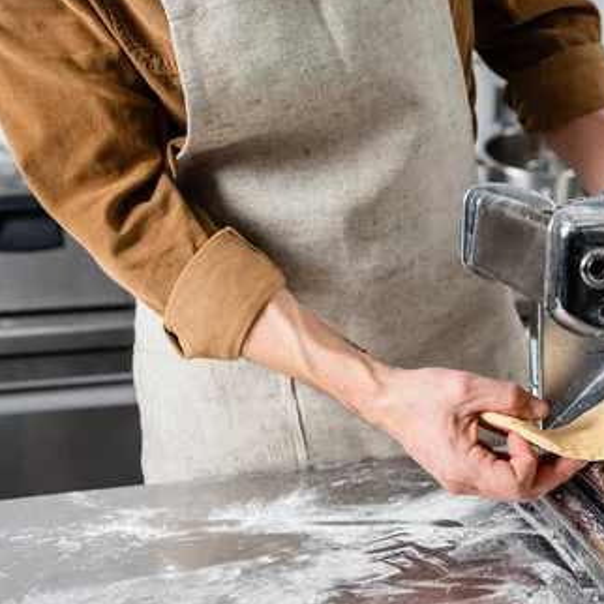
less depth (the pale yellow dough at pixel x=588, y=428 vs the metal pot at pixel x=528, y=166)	The pale yellow dough.
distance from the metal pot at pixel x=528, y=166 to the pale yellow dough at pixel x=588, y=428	1.162 m.
